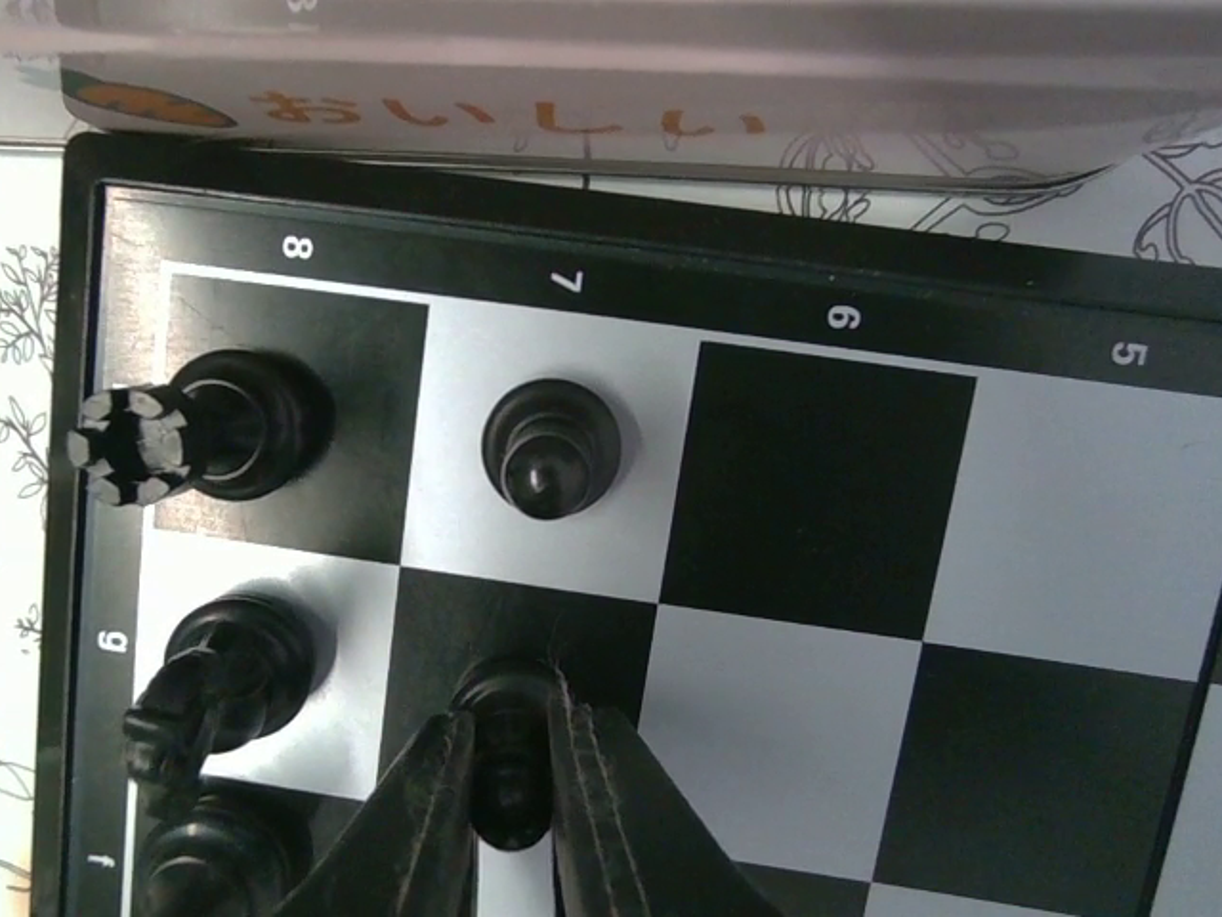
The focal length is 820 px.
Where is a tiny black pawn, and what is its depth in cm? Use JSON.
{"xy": [552, 438], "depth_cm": 7.6}
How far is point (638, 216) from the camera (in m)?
0.09
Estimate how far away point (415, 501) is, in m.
0.10
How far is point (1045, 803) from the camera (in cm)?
9.8
